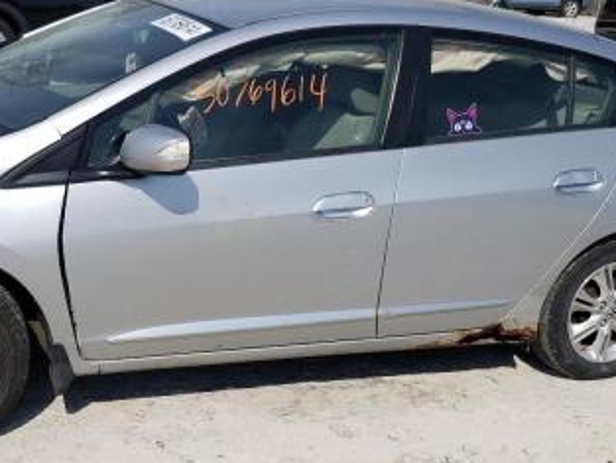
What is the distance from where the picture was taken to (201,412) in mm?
4302

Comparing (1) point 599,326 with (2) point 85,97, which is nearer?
(2) point 85,97

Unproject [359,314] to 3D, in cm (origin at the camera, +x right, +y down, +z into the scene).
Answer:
(20, 34, 433)

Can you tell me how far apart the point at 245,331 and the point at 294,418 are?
46 cm

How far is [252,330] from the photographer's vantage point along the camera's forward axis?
4.15 meters

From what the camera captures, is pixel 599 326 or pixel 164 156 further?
pixel 599 326

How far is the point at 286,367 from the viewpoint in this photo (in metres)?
4.81

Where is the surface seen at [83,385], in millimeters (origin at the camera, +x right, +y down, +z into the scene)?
(-961, 660, 4450)

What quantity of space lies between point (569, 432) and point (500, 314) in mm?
559

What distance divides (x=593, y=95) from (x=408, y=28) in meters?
0.93

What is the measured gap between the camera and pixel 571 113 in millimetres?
4694

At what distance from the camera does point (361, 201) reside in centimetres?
416

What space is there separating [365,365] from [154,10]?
6.16 feet

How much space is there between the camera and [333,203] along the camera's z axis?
4117 mm

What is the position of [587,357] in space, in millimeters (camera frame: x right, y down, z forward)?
(1243, 567, 4910)

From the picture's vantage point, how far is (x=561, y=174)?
4559 millimetres

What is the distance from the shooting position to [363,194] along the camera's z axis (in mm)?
4167

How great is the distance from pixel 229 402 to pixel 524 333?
53.5 inches

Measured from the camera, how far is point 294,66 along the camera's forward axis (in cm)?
418

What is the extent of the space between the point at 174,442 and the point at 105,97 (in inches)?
53.2

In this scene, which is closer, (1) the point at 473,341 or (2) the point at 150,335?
(2) the point at 150,335
